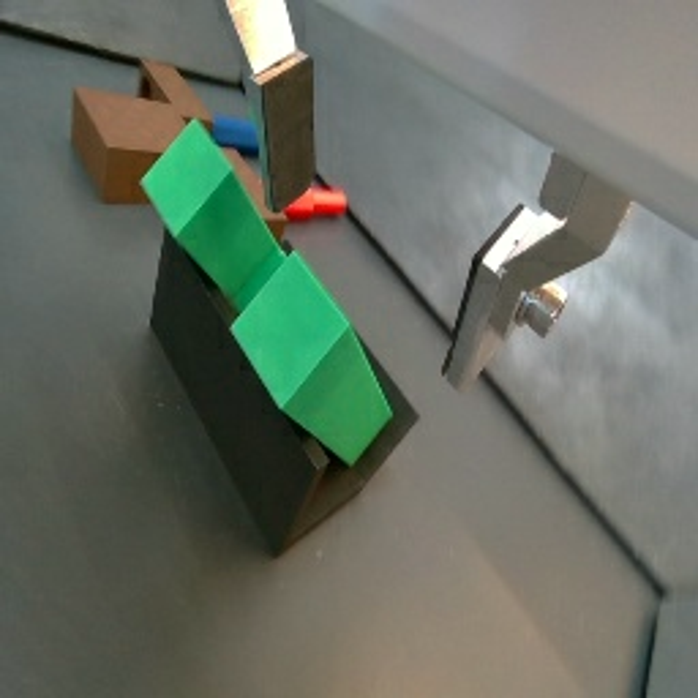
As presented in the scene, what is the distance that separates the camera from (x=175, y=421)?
20.3 cm

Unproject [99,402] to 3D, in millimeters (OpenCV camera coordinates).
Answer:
(-109, 17, 191)

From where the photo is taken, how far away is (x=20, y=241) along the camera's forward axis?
0.739 feet

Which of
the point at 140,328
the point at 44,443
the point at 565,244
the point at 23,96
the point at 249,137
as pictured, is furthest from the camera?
the point at 249,137

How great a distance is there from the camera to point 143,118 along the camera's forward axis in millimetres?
296

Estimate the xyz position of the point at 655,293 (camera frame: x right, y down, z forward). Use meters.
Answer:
(0.255, -0.036, 0.343)

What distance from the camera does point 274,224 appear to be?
0.299 meters

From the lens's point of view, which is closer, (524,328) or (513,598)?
(513,598)

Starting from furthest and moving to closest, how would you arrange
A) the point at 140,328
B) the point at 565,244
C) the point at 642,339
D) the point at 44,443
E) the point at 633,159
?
the point at 642,339, the point at 140,328, the point at 44,443, the point at 565,244, the point at 633,159

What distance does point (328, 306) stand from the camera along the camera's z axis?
13.9 centimetres

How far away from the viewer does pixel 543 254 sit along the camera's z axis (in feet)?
0.304

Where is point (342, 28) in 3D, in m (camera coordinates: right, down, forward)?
(0.002, -0.285, 0.498)

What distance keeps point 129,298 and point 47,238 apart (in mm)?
52

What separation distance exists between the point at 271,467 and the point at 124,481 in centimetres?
6.1

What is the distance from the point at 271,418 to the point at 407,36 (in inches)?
4.72

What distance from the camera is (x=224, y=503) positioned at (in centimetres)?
19.0

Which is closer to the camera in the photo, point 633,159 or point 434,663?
point 633,159

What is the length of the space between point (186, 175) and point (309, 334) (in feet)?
0.250

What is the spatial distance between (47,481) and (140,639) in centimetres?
5.9

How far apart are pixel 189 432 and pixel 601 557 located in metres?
0.273

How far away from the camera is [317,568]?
0.191m

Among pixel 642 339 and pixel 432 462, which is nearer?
pixel 432 462

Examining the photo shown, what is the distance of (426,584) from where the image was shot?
0.212m
